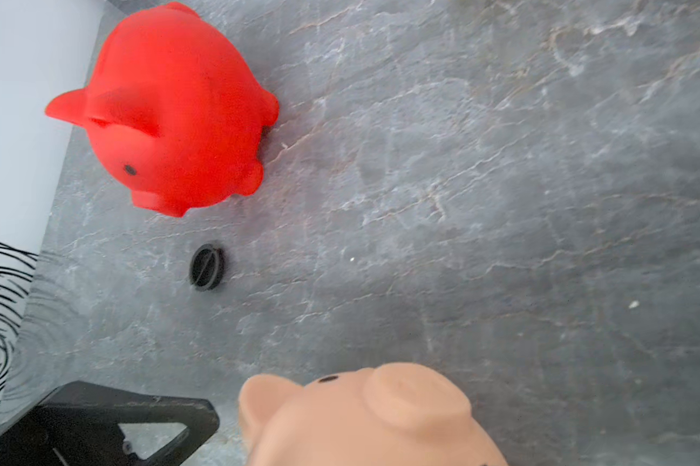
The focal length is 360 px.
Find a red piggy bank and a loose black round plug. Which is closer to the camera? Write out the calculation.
Red piggy bank: pixel (183, 110), depth ≈ 20.8 cm
Loose black round plug: pixel (206, 265), depth ≈ 28.4 cm
Depths: 20.8 < 28.4
Closer to the camera: red piggy bank
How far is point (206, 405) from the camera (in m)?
0.17
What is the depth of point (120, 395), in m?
0.17
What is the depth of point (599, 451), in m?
0.14
